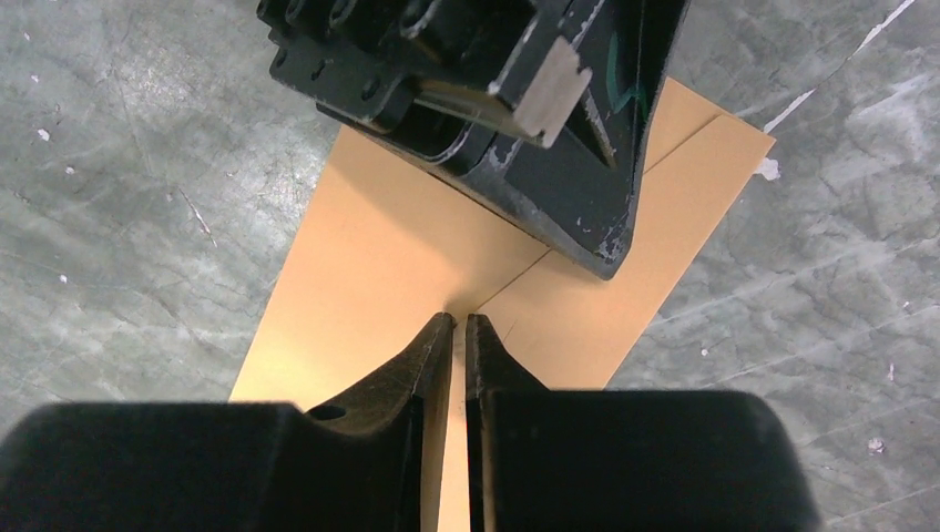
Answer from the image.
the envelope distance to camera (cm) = 14.7
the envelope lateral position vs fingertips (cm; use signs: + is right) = -1.7
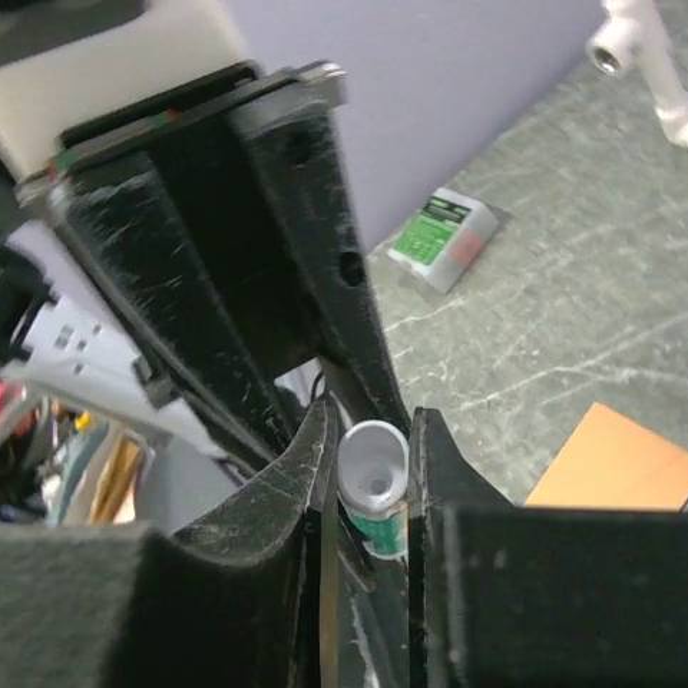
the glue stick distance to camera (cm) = 14.1
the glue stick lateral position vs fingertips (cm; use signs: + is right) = -0.3
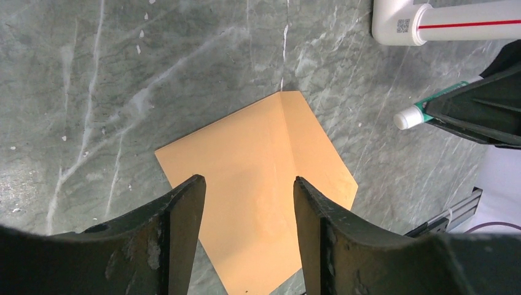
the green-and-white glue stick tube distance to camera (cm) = 24.2
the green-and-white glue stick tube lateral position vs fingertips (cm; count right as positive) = 14.5
